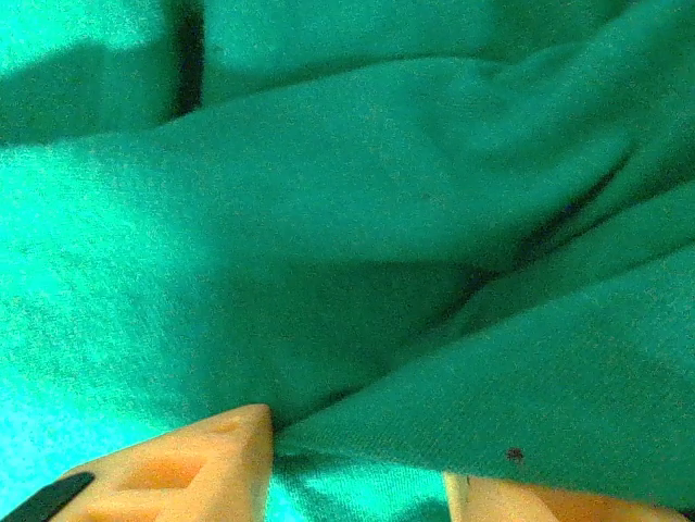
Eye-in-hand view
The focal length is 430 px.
[INFO] pixel 227,506 camera distance (centimetres): 6.4
[INFO] spatial distance pixel 43,204 to pixel 8,145 (centimetres): 1.8
[INFO] pixel 8,145 camera distance (centimetres): 9.6
